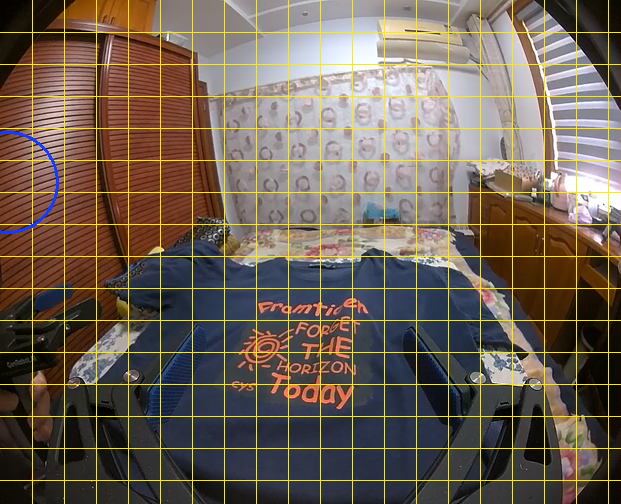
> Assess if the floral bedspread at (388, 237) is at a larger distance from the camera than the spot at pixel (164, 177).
yep
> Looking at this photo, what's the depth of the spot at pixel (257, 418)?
19.8 cm
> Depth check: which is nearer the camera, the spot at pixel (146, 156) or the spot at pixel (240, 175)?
the spot at pixel (146, 156)
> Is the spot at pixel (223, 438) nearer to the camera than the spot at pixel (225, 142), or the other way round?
the spot at pixel (223, 438)
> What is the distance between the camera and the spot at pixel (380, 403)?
20.0 cm
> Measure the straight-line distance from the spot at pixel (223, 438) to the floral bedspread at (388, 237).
140.3 cm
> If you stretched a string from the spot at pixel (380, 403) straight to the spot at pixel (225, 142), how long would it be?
257.0 cm
